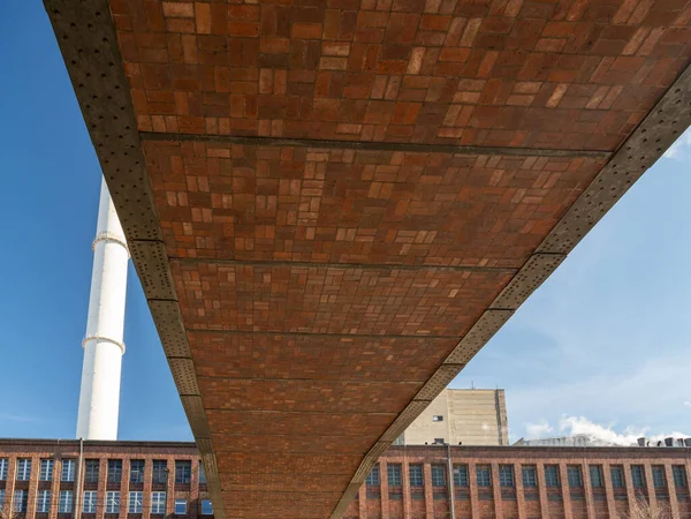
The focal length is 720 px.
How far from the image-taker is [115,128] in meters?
4.75

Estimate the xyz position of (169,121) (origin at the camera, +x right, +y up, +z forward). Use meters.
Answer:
(-1.16, 0.91, 4.73)

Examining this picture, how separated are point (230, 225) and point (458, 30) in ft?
9.29

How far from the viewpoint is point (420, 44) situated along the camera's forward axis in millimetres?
4070

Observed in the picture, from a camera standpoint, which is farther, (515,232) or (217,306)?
(217,306)

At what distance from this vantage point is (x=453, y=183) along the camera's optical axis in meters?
5.48

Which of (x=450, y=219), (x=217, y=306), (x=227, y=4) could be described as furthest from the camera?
(x=217, y=306)

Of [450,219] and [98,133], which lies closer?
[98,133]

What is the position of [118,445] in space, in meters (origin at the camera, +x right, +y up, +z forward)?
(-14.39, -11.77, 45.41)

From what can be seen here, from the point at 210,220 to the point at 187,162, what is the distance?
3.08ft

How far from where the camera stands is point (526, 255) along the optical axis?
267 inches

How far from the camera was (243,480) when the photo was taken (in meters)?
19.1

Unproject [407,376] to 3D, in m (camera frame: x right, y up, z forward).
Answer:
(0.93, -1.76, 10.78)

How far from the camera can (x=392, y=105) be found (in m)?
4.57

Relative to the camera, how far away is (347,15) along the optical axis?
12.7 feet

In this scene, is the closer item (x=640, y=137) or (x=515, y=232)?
(x=640, y=137)

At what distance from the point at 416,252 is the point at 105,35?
11.6ft

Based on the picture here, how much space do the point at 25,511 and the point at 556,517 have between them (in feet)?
109

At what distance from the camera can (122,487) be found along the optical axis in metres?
44.6

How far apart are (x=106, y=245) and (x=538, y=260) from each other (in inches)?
2341

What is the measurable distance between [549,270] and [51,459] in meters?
44.6

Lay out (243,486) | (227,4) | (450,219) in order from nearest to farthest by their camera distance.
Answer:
(227,4) < (450,219) < (243,486)

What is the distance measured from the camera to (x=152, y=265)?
6801mm
